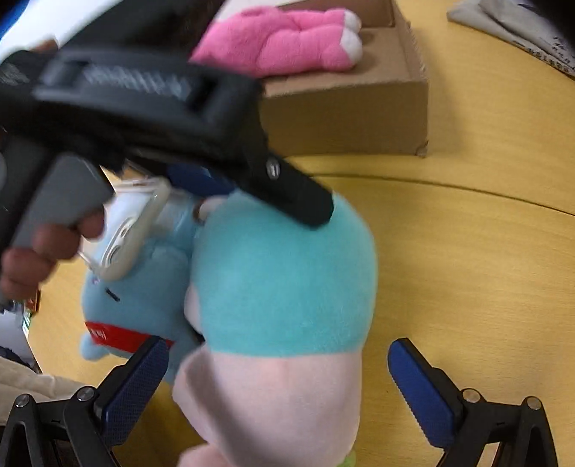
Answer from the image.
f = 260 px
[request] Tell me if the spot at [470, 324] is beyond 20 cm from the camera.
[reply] no
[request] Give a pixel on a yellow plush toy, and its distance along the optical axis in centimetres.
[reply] not in frame
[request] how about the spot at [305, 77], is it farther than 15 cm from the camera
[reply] yes
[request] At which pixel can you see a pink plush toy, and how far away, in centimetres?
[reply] [275, 43], 29.8 cm
